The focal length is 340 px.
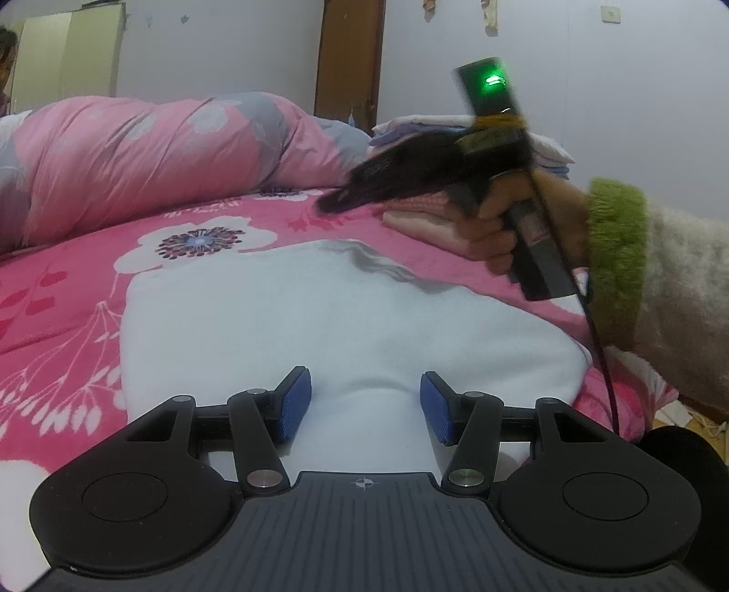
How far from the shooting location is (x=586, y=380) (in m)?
0.192

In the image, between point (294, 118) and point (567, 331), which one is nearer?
point (567, 331)

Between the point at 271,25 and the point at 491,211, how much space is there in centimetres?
277.8

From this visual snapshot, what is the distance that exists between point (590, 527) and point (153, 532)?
7.6 cm

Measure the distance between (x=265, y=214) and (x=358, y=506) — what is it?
598mm

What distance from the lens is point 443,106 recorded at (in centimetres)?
150.4

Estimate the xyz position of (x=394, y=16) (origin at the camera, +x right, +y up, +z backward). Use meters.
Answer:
(0.178, 1.733, -1.543)

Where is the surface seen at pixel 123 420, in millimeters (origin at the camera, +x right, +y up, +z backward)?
(-130, -65, -142)

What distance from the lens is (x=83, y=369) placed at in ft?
0.560

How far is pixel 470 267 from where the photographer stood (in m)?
0.412

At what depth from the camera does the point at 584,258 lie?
0.221 metres

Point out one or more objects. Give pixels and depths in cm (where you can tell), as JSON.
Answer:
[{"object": "rolled pink quilt", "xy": [159, 159], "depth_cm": 50.8}, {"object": "pink flowered bedspread", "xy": [69, 309]}, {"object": "folded white garment", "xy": [318, 318]}, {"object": "green cuff", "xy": [615, 264], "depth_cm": 19.4}]

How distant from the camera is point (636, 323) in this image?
0.196m

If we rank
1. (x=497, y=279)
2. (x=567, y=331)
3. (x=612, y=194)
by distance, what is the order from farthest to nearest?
(x=497, y=279) → (x=567, y=331) → (x=612, y=194)

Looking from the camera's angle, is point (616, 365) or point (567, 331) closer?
point (616, 365)

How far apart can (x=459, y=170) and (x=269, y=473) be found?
0.717 feet

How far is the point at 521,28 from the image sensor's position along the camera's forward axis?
3.321ft

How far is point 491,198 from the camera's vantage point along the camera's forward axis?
0.219 metres
